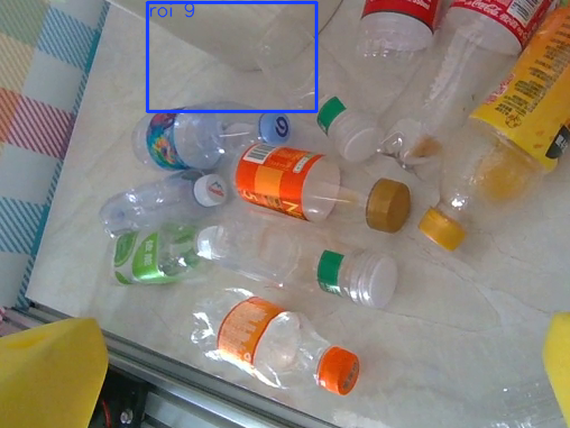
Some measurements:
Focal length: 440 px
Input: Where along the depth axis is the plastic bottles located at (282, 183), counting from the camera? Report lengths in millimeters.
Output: Roughly 363 mm.
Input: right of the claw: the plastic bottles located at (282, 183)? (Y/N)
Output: N.
